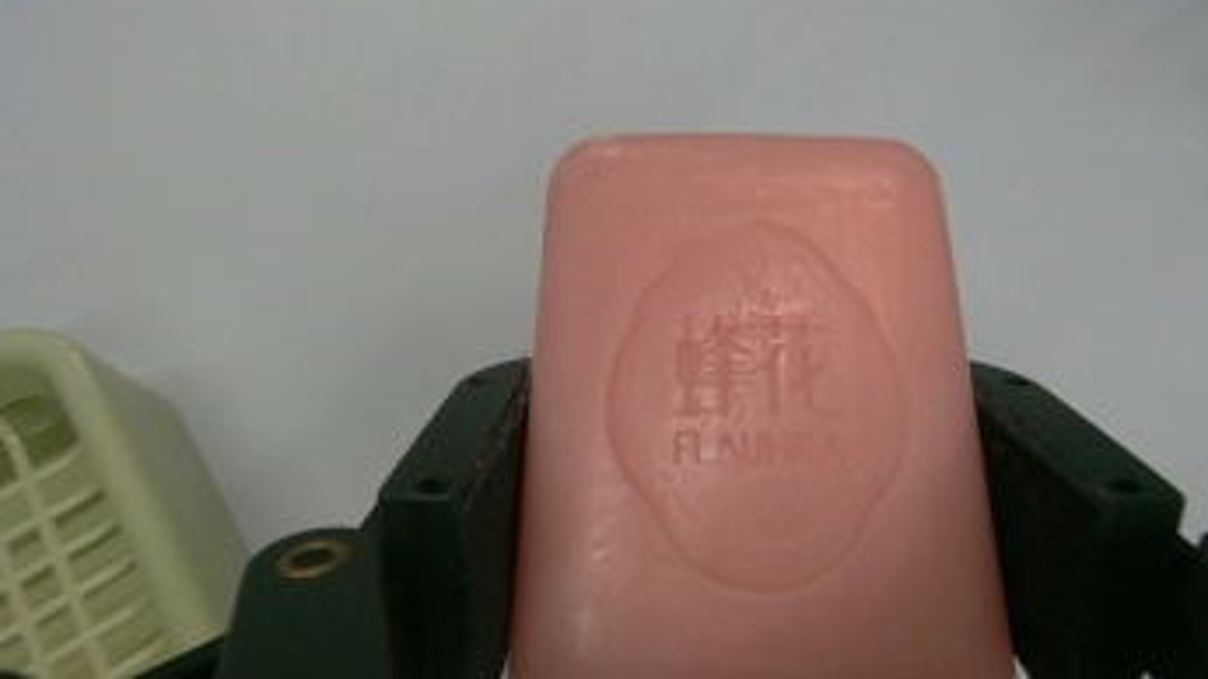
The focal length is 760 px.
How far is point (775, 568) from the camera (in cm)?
6.9
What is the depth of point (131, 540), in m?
0.14
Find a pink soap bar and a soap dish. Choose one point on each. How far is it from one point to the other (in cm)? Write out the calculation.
Pink soap bar: pixel (765, 631), depth ~ 6.7 cm
Soap dish: pixel (78, 537), depth ~ 15.3 cm
Offset in the image plane ~ 12.8 cm
Depth offset = 15.3 - 6.7 = 8.6 cm
Distance = sqrt(offset in the image plane**2 + depth offset**2) = sqrt(12.8**2 + 8.6**2) = 15.4 cm
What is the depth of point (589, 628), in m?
0.07
